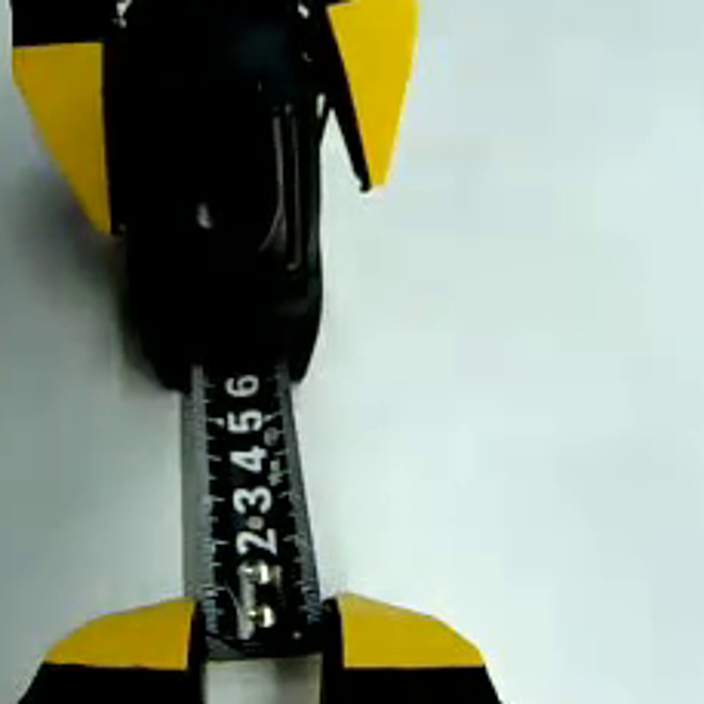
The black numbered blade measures 2.4 cm across.
